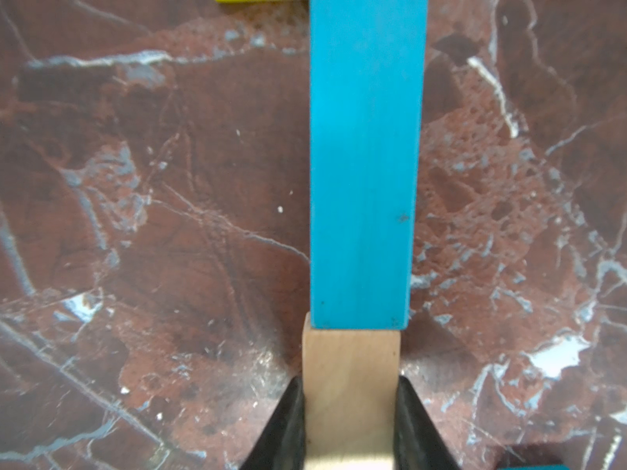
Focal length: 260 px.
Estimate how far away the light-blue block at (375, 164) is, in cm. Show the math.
Real size ~ 2.9 cm
Opposite edges: (310, 164), (417, 164)
Size in the image = 417 - 310 = 107 px
Distance from the camera = focal length * real size / size in the image = 260 * 2.9 / 107 = 7.0 cm
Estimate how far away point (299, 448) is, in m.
0.080
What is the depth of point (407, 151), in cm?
7.1
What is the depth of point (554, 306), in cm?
9.5
